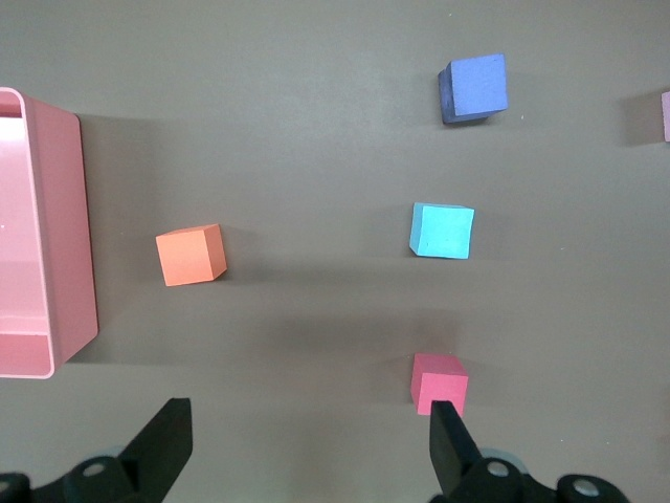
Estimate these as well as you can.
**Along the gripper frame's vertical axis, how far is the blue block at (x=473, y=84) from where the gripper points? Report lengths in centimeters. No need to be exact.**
22 centimeters up

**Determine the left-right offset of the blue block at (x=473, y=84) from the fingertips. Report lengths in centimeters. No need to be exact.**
16 centimeters right

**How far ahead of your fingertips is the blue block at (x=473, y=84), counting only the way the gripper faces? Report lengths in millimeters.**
~297 millimeters

